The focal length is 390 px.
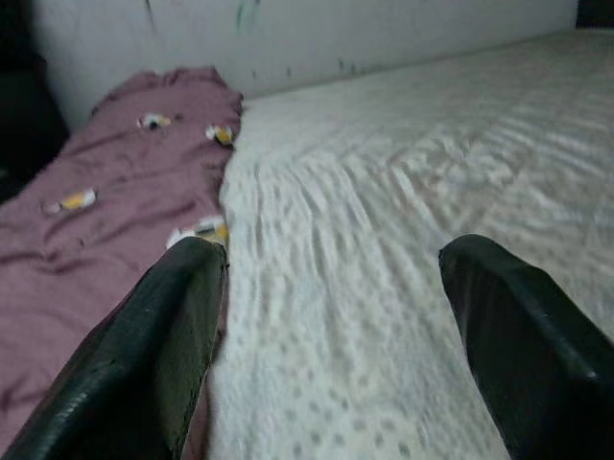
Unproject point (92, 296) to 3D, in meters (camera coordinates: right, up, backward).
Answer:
(-0.229, -0.075, -0.416)

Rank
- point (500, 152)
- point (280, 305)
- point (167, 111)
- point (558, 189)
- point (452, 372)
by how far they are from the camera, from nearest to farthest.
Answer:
point (452, 372) < point (280, 305) < point (558, 189) < point (500, 152) < point (167, 111)

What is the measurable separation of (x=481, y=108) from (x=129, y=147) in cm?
79.0

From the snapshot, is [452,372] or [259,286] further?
[259,286]

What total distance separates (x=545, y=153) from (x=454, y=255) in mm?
564

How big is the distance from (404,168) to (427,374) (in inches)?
15.15

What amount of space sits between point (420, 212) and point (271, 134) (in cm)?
53.0

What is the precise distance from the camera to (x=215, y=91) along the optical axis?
1.189 m

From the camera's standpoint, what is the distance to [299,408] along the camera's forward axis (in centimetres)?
28.2

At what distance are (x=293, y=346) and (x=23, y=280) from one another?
1.203ft

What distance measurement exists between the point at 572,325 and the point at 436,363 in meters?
0.251

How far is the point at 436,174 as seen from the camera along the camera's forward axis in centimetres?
56.8

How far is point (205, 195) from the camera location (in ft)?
1.918

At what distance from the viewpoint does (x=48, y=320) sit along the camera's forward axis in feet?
1.292

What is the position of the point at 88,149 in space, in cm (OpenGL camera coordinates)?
(-55.4, 19.4, -98.9)

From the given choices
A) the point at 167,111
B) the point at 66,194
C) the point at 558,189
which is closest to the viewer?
the point at 558,189

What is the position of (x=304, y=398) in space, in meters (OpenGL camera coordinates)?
(-0.002, -0.127, -0.288)

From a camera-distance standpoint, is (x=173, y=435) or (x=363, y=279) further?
(x=363, y=279)

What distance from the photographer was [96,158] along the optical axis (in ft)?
3.009

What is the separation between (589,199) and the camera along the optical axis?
440mm

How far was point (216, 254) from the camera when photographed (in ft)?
0.311

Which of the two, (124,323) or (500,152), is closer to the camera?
(124,323)

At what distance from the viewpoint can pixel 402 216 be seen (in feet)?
1.596
